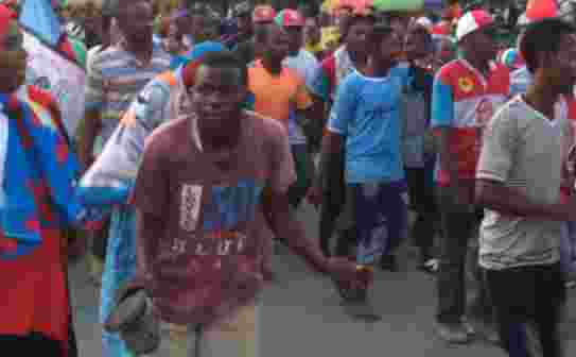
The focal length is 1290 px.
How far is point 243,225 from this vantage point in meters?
4.33

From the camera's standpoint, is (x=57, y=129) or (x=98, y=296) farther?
(x=98, y=296)

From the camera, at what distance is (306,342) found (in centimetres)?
708

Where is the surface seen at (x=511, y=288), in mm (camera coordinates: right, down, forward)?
(852, 417, 4882)

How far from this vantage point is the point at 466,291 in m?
7.33

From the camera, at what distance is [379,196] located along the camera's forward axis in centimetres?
805

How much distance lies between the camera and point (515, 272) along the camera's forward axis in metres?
4.88

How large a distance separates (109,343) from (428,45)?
440 cm

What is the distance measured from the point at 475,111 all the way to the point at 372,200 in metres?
1.30

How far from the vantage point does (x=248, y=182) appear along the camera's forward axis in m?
4.30

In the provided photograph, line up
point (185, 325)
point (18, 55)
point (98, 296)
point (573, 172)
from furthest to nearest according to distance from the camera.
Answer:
1. point (98, 296)
2. point (573, 172)
3. point (185, 325)
4. point (18, 55)

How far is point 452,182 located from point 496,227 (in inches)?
74.5

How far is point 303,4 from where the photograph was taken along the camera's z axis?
26.9 m

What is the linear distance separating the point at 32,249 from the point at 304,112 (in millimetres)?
5954

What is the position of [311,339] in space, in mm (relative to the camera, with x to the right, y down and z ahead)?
(129, 891, 7151)

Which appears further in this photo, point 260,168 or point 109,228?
point 109,228

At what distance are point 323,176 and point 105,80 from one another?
194cm

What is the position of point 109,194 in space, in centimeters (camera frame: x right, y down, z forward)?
(-60, 6, 440)

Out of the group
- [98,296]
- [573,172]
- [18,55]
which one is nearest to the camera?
[18,55]

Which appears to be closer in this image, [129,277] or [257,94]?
[129,277]

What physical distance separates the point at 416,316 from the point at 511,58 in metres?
2.95

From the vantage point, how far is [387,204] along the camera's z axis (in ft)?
26.7

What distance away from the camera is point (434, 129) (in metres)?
6.88
